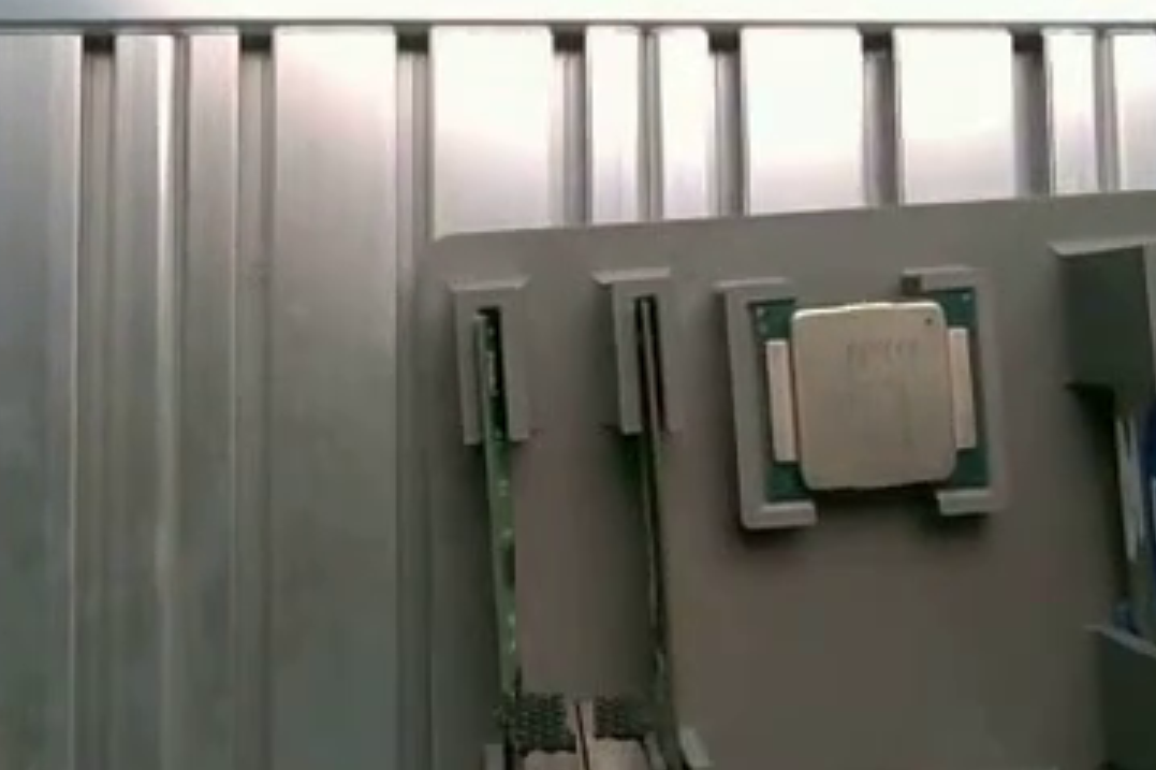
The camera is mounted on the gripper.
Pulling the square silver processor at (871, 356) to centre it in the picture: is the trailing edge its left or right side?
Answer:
Right.
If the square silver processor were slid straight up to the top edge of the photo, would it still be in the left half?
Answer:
No.
